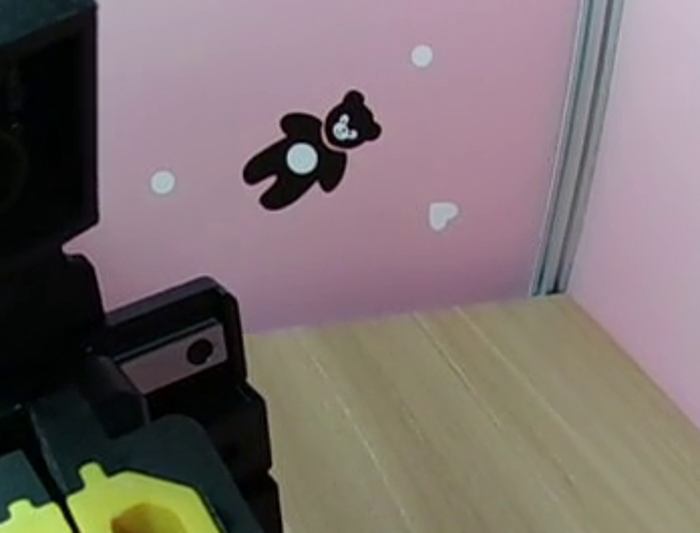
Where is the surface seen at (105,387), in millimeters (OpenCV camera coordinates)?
(-43, 21, 143)

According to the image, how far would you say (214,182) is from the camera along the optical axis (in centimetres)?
82.6

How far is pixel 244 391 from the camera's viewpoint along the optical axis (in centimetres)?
18.3

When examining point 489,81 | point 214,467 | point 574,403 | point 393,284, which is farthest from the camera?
point 393,284

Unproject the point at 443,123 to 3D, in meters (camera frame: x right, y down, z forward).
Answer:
(0.101, -0.154, 0.893)

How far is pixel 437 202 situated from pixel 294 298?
190mm

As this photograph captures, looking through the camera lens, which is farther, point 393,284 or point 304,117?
point 393,284

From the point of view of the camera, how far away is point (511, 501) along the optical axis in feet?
2.149

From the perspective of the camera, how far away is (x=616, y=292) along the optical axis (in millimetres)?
920

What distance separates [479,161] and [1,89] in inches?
33.66

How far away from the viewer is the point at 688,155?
794 millimetres

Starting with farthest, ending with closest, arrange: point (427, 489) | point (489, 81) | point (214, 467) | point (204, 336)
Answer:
point (489, 81)
point (427, 489)
point (204, 336)
point (214, 467)

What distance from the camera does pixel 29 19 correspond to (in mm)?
95

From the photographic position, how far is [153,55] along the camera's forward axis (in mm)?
752

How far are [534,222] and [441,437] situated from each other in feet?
1.199

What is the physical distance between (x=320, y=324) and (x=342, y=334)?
27 mm

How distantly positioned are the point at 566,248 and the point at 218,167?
1.400 feet

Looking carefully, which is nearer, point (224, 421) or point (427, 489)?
point (224, 421)

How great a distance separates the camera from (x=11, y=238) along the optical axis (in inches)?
4.65

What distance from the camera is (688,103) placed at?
0.785 m

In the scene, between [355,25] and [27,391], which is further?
[355,25]

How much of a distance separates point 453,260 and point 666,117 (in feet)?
0.992

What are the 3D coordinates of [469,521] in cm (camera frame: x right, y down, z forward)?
(9.6, 19.4, 63.2)
